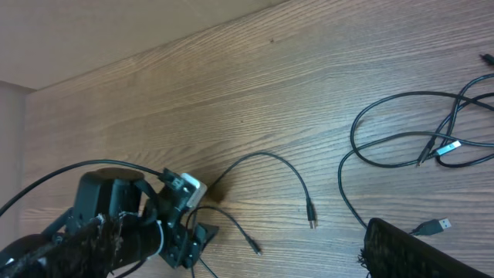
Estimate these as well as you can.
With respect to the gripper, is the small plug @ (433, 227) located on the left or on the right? Right.
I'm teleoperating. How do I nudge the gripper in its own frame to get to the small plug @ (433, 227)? Right 26.8 cm, then down 19.2 cm, then forward 19.9 cm.
